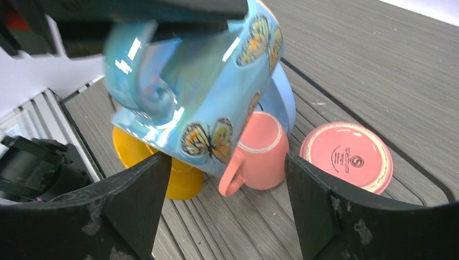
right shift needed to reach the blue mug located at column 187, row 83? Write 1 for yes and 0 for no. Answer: 0
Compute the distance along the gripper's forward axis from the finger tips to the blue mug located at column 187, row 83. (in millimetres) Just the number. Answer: 18
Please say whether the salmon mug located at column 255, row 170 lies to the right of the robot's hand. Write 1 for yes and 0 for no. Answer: 1
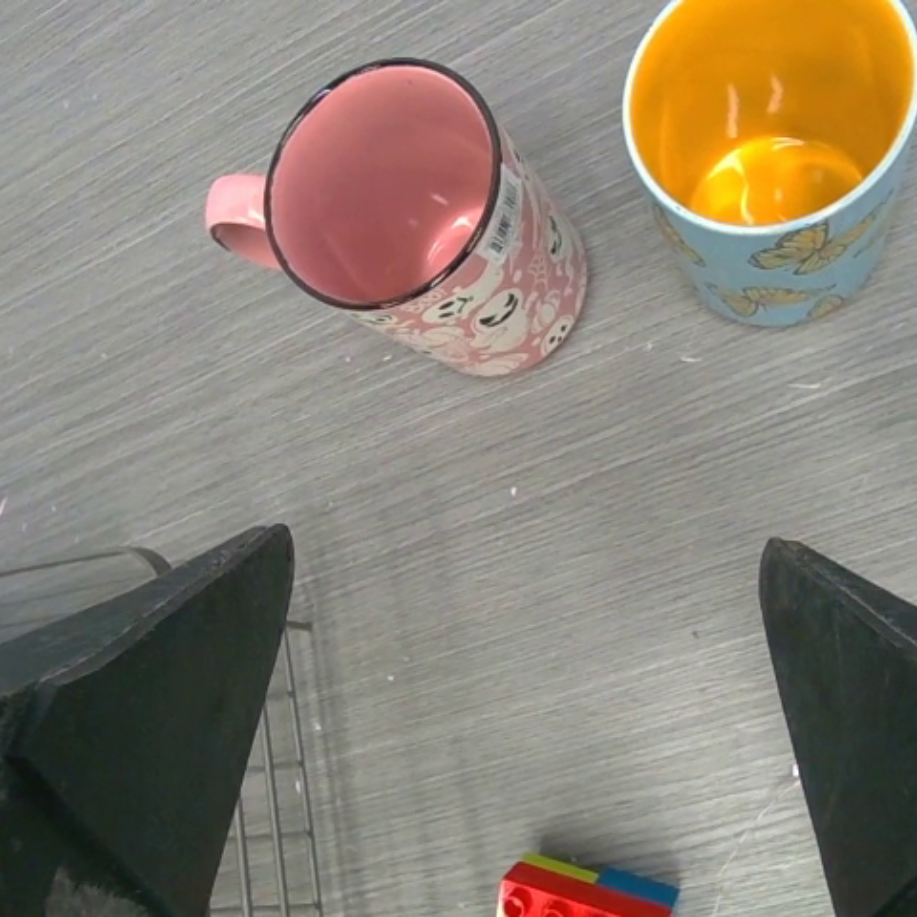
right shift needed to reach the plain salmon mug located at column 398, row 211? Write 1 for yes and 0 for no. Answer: 0
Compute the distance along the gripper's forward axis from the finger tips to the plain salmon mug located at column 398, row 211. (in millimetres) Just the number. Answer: 201
